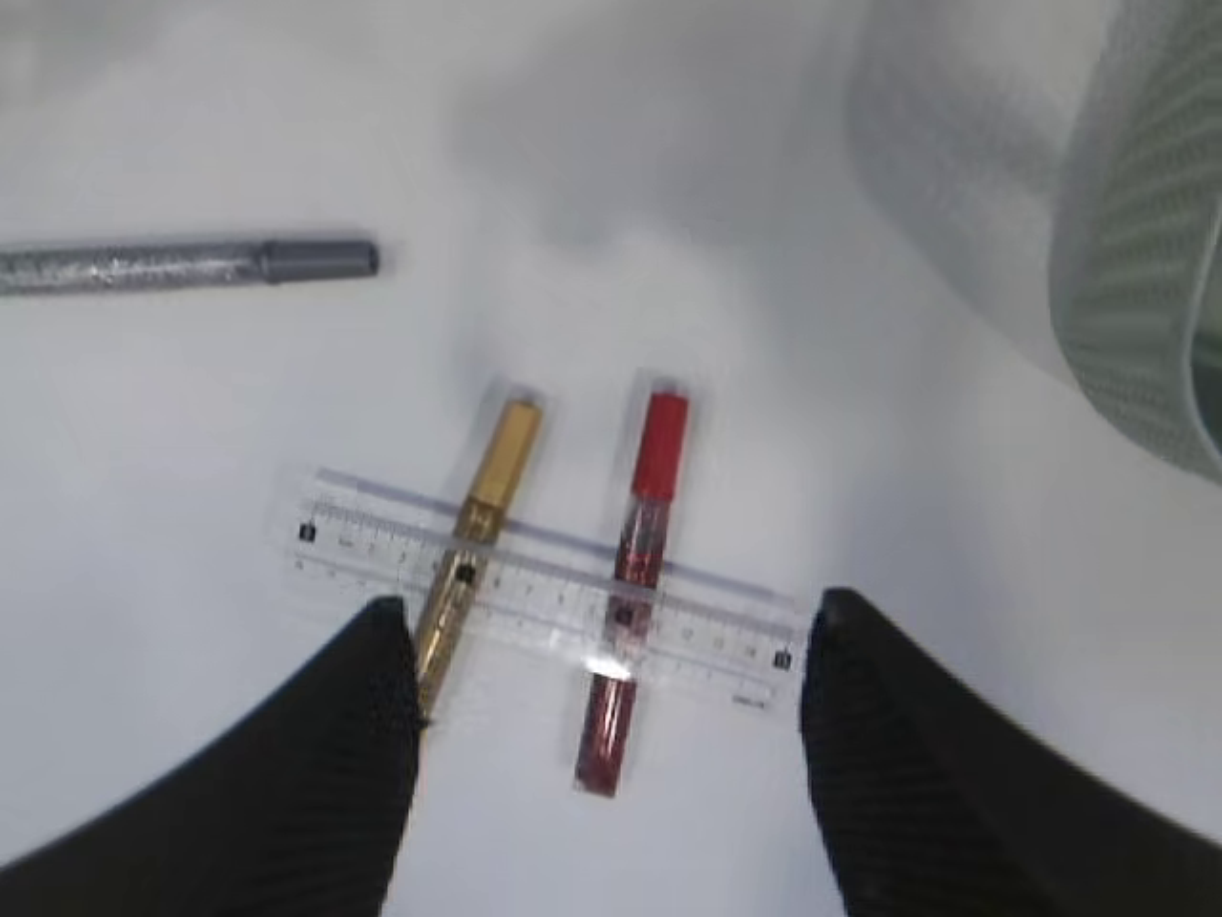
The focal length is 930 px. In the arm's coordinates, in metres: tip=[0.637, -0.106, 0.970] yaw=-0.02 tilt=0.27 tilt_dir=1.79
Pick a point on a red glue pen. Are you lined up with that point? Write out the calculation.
Red glue pen: pixel (657, 449)
Where the gripper would land: (631, 412)
Gap right in the picture ≈ 0.008 m
Gap up in the picture ≈ -0.010 m
Picture right, in the arm's axes = (cos(yaw), sin(yaw)) = (cos(-0.02), sin(-0.02)) = (1.000, -0.020)
Picture up, in the arm's axes = (-sin(yaw), cos(yaw)) = (0.020, 1.000)
Move = gap right × picture right + gap up × picture up = 0.008 × (1.000, -0.020) + (-0.010) × (0.020, 1.000) = (0.008, -0.010) m
New position = tip + move = (0.637, -0.106) + (0.008, -0.010) = (0.645, -0.116) m
Distance to move = √(0.008² + (-0.010)²) = 0.013 m
Lined up (within 0.02 m)? 0.013 < 0.02, so yes
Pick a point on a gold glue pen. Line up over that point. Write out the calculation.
Gold glue pen: pixel (472, 535)
Where the gripper would land: (631, 412)
Gap right in the picture ≈ -0.049 m
Gap up in the picture ≈ -0.038 m
Picture right, in the arm's axes = (cos(yaw), sin(yaw)) = (cos(-0.02), sin(-0.02)) = (1.000, -0.020)
Picture up, in the arm's axes = (-sin(yaw), cos(yaw)) = (0.020, 1.000)
Move = gap right × picture right + gap up × picture up = -0.049 × (1.000, -0.020) + (-0.038) × (0.020, 1.000) = (-0.050, -0.037) m
New position = tip + move = (0.637, -0.106) + (-0.050, -0.037) = (0.587, -0.143) m
Distance to move = √((-0.050)² + (-0.037)²) = 0.062 m
Already lined up (within 0.02 m)? 0.062 ≥ 0.02, so no
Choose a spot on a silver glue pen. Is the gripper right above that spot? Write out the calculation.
Silver glue pen: pixel (182, 264)
Where the gripper would land: (631, 412)
Gap right in the picture ≈ -0.138 m
Gap up in the picture ≈ 0.045 m
Picture right, in the arm's axes = (cos(yaw), sin(yaw)) = (cos(-0.02), sin(-0.02)) = (1.000, -0.020)
Picture up, in the arm's axes = (-sin(yaw), cos(yaw)) = (0.020, 1.000)
Move = gap right × picture right + gap up × picture up = -0.138 × (1.000, -0.020) + 0.045 × (0.020, 1.000) = (-0.137, 0.048) m
New position = tip + move = (0.637, -0.106) + (-0.137, 0.048) = (0.500, -0.058) m
Distance to move = √((-0.137)² + 0.048²) = 0.145 m
Lined up (within 0.02 m)? 0.145 ≥ 0.02, so no
